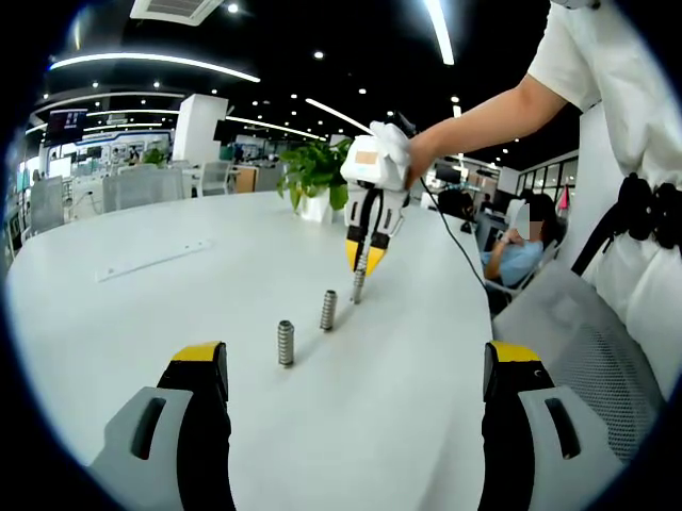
What is the distance between the camera and point <428, 358>?
[A] 162 millimetres
[B] 252 millimetres
B
Point <237, 216> closer than 360 millimetres to the lens?
[A] Yes
[B] No
B
Distance from camera to point <295, 367> minus distance to point <252, 400>: what is it?
[A] 100 millimetres
[B] 190 millimetres
[C] 361 millimetres
[D] 53 millimetres
D
what is distance of point <289, 153> to the camera
[A] 381 millimetres
[B] 767 millimetres
B
Can you see whether point <274, 171> or point <233, 417> is farther from the camera?
[A] point <274, 171>
[B] point <233, 417>
A
How far is it from point <252, 400> over to point <237, 216>?
[A] 1054 millimetres
[B] 652 millimetres
[C] 2754 millimetres
[D] 1704 millimetres
B
Find the real distance, not the image one, between point <274, 171> and point <233, 417>.
[A] 2650 millimetres
[B] 5211 millimetres
B
